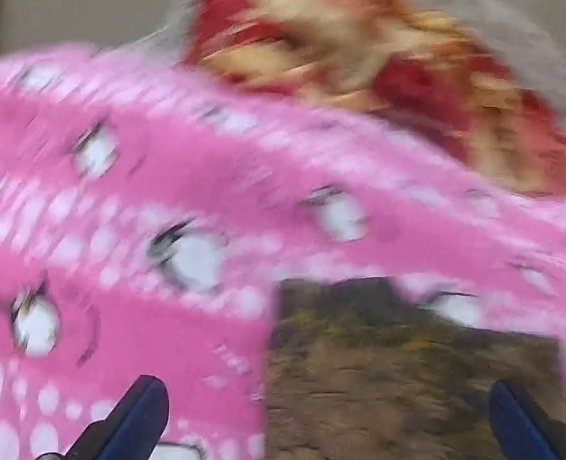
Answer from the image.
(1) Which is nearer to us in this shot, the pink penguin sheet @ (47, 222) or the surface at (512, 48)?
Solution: That would be the pink penguin sheet @ (47, 222).
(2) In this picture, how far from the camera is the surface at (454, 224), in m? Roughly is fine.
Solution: The depth is 0.31 m.
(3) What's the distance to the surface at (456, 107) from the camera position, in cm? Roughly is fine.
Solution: The depth is 70 cm.
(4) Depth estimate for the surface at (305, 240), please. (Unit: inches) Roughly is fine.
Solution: It's 11 in away.
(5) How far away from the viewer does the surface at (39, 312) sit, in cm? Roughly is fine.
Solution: Estimated at 20 cm.
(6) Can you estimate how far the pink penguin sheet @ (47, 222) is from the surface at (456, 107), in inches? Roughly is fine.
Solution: 28 in
